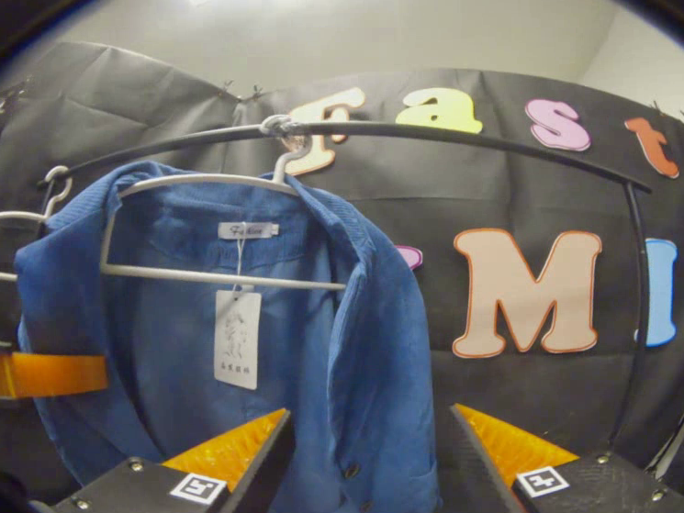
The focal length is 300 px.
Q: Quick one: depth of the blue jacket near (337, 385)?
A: 23.0 centimeters
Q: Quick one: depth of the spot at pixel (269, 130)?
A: 26.3 centimeters
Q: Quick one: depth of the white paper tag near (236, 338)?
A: 22.9 centimeters
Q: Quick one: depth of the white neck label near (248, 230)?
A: 25.2 centimeters
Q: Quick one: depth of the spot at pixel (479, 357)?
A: 53.2 centimeters
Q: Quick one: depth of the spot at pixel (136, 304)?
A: 18.1 centimeters
